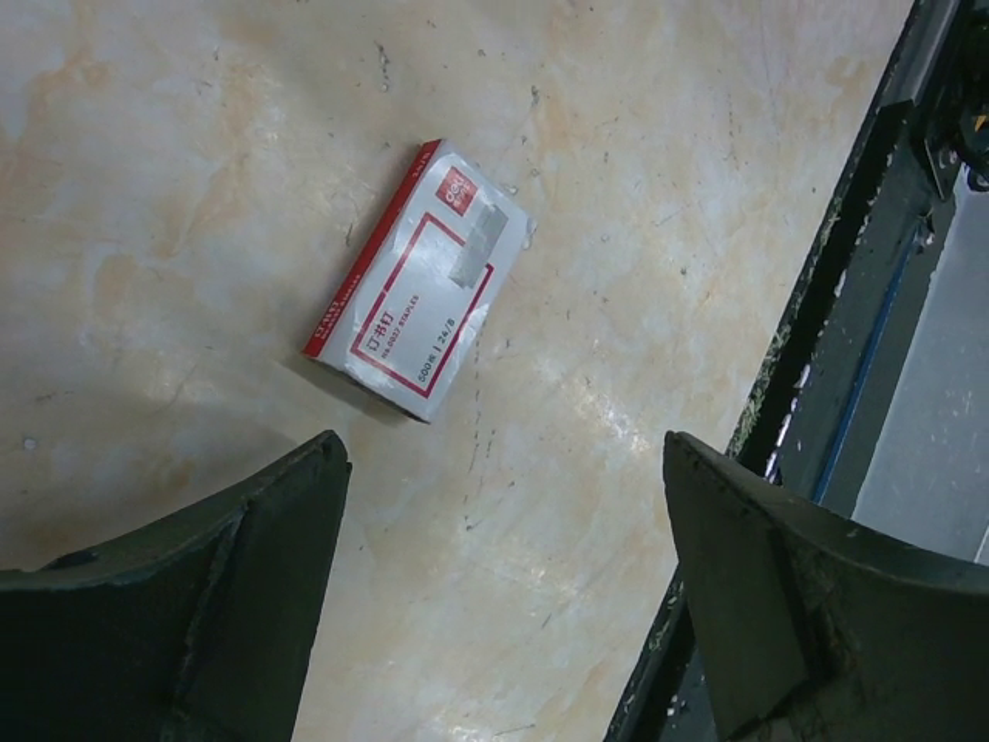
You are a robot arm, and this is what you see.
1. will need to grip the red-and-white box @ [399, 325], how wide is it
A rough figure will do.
39 mm
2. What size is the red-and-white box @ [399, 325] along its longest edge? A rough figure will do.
67 mm
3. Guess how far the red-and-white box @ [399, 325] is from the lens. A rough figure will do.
158 mm
